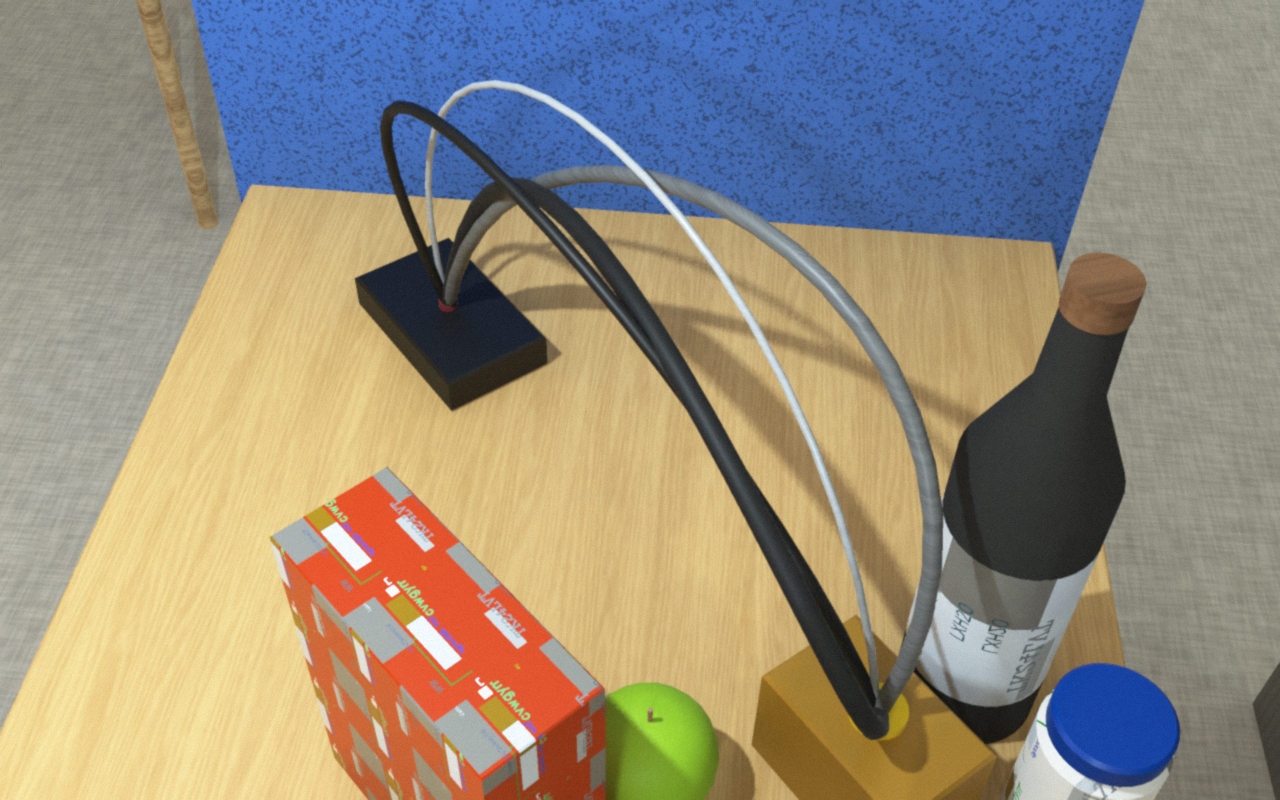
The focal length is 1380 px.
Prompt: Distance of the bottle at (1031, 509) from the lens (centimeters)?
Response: I'd say 60.0 centimeters.

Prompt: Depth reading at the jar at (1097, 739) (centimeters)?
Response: Close to 61.3 centimeters.

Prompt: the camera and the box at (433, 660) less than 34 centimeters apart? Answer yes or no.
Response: No

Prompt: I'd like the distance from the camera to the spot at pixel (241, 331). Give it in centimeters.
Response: About 94.3 centimeters from the camera.

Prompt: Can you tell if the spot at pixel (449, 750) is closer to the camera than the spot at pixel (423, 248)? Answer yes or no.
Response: Yes

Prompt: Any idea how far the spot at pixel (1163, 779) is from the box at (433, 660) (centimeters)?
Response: I'd say 33.4 centimeters.

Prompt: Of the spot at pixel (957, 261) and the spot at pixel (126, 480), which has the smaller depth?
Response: The spot at pixel (126, 480), it seems.

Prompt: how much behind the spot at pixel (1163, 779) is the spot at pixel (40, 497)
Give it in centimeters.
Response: Roughly 101.8 centimeters.

